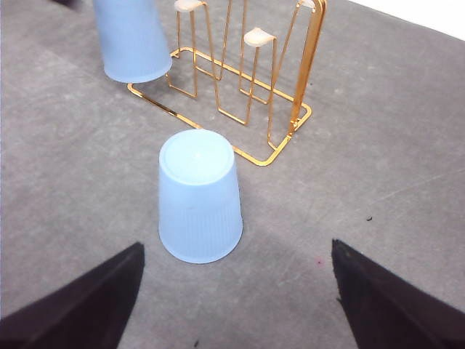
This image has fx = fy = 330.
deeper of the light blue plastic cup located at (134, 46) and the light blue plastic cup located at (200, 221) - the light blue plastic cup located at (134, 46)
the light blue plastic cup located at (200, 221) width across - 67 mm
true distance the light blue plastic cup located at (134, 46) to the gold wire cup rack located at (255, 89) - 174 mm
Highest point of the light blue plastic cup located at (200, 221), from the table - 107 mm
